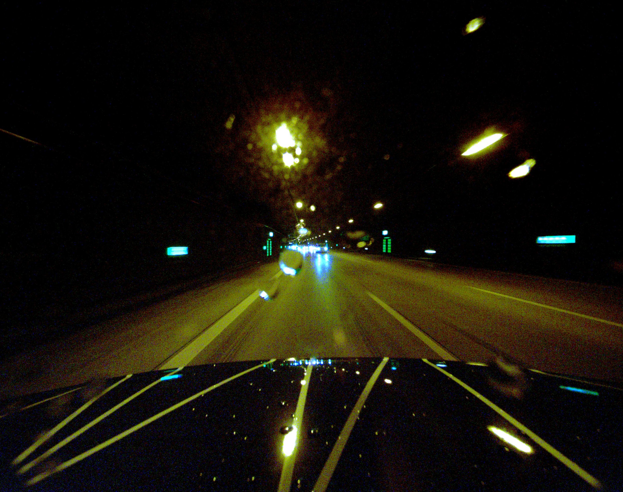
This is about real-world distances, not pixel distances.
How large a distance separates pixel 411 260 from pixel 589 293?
13.9 meters

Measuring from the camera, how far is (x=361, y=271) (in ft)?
43.4

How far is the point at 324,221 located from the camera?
31.4m

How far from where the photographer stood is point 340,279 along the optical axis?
10390 mm

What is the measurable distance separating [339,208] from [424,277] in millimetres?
11671

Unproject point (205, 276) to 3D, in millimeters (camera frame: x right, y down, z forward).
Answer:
(-5666, 1484, 11523)

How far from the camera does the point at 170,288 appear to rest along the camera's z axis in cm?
856

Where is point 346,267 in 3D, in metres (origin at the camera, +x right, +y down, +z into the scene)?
(2.46, 1.35, 15.96)

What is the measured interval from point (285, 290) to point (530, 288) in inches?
331

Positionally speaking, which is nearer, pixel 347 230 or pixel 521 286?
pixel 521 286

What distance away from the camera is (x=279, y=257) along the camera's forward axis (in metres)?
32.1

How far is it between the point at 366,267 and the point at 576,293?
9939mm

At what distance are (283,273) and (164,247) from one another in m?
6.65

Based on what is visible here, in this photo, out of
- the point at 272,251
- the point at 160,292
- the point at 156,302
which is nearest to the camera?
the point at 156,302

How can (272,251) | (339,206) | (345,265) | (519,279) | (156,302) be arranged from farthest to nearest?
1. (272,251)
2. (339,206)
3. (345,265)
4. (519,279)
5. (156,302)

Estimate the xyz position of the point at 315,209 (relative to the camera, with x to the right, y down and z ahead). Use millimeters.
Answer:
(258, -3727, 20828)

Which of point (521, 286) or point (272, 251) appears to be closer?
point (521, 286)

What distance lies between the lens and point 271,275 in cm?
1281

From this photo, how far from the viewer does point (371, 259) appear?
22.8 m

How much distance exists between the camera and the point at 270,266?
18583mm

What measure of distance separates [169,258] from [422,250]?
65.1ft

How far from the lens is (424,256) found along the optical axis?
66.5 feet

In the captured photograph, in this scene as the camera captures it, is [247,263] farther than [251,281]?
Yes
